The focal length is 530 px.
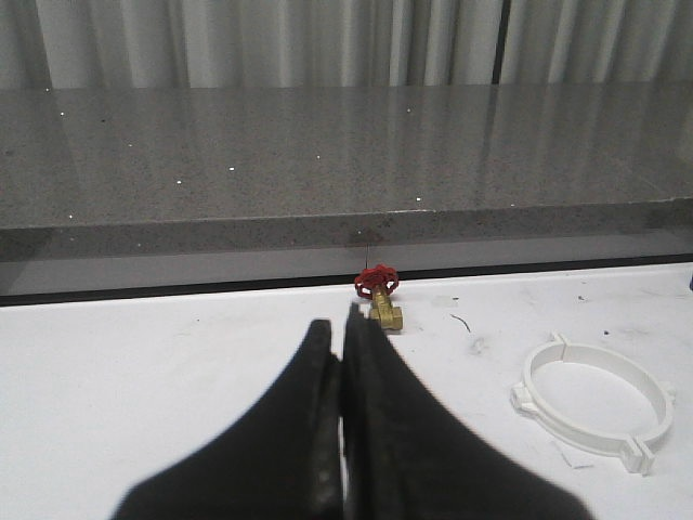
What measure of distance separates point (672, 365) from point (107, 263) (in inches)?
23.55

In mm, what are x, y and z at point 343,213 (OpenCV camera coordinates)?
(-4, -25, 599)

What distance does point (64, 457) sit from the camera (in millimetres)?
422

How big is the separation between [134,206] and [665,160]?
71.3 cm

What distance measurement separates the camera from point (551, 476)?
16.20 inches

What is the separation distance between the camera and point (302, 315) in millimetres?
587

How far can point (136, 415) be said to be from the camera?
461 mm

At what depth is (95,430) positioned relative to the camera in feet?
1.459

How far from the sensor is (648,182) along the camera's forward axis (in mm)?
688

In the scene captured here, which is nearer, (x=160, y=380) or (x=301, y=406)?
(x=301, y=406)

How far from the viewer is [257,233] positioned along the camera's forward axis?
1.961ft

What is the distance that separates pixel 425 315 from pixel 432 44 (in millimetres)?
756

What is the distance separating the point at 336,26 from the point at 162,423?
0.902 meters

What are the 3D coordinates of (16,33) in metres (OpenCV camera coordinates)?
(-0.658, -0.404, 1.064)

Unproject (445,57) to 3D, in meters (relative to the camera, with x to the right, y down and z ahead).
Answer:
(0.216, -0.392, 1.176)

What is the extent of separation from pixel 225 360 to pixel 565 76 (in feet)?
3.494

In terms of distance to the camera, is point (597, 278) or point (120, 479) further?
point (597, 278)

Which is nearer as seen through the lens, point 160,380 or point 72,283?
point 160,380

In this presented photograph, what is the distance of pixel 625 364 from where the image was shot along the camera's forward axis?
0.508 m

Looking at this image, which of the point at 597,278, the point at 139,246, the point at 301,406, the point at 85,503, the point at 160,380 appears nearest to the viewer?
the point at 301,406

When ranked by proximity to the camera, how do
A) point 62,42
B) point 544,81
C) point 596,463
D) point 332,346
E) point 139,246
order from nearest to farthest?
point 596,463 → point 332,346 → point 139,246 → point 62,42 → point 544,81

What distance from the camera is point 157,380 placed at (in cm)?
49.7

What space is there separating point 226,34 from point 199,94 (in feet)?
0.452
